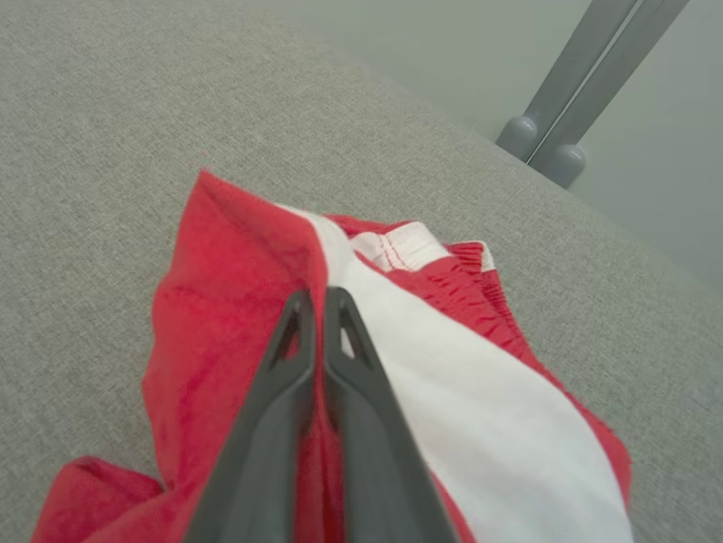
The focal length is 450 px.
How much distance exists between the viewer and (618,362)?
21.1 cm

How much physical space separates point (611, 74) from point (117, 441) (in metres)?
0.550

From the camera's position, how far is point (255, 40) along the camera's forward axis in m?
0.297

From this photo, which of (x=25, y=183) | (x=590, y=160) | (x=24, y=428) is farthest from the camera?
(x=590, y=160)

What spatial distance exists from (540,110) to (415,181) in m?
0.378

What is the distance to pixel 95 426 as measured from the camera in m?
0.140

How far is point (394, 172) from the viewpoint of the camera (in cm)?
24.9

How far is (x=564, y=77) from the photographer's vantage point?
0.517 metres

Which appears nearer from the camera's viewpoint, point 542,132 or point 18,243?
point 18,243

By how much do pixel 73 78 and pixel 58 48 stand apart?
1.39 inches

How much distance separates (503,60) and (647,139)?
0.176m

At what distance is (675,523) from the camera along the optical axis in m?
0.174

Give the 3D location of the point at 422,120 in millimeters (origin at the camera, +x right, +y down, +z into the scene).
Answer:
(38, -95, 290)

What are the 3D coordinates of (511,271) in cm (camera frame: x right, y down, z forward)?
(7.1, 0.0, 22.5)

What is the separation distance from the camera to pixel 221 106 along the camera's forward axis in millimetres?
245

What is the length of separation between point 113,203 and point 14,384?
0.283 feet

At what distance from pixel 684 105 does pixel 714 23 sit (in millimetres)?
75

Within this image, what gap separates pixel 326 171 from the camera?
0.234 metres

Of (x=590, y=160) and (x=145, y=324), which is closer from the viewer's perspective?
(x=145, y=324)

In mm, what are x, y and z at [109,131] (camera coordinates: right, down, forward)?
(-128, -72, 215)

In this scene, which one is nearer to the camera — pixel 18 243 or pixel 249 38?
pixel 18 243

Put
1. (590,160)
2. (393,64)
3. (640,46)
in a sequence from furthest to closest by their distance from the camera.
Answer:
1. (393,64)
2. (590,160)
3. (640,46)

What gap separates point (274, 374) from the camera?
77 mm
